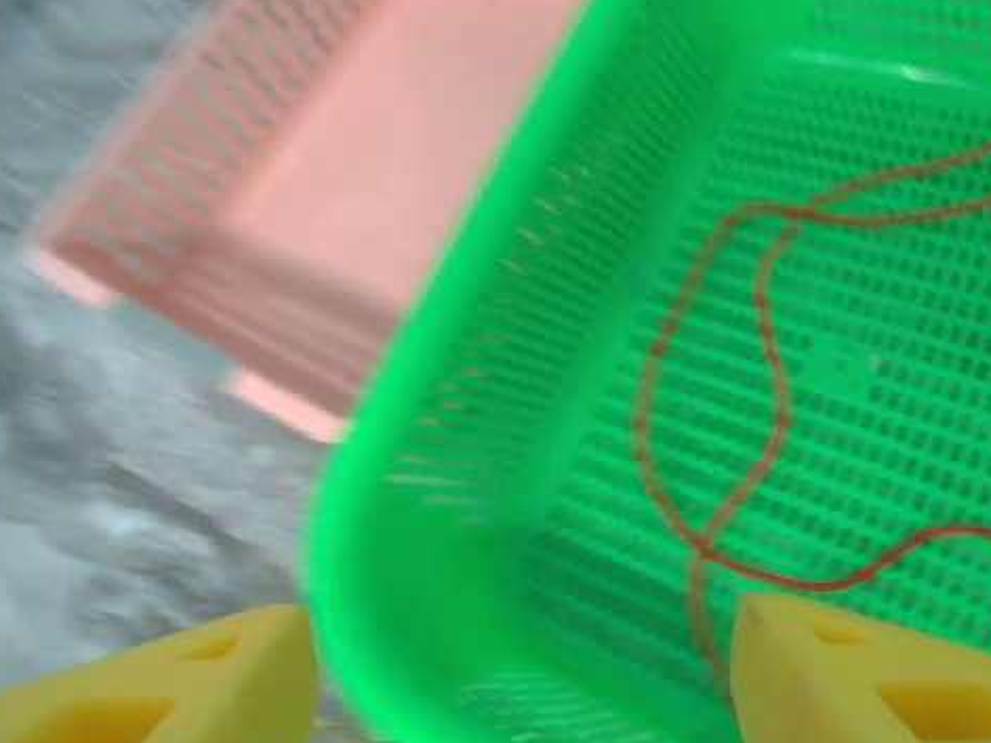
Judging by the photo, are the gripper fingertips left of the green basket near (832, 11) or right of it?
Left
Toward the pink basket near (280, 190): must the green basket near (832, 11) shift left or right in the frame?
Left
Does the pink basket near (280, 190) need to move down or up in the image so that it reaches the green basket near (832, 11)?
Up
